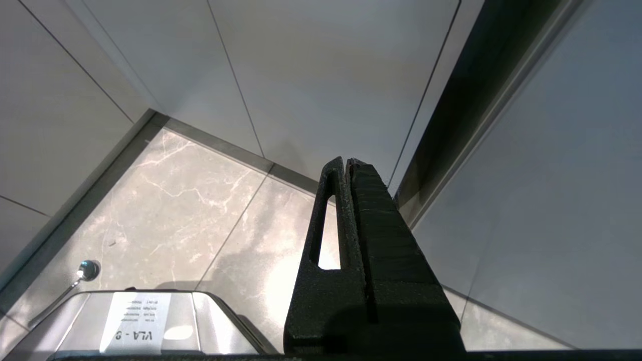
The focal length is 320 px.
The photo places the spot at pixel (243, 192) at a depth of 35.8in.
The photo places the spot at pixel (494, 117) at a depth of 12.3in.
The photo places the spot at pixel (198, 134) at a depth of 38.4in.
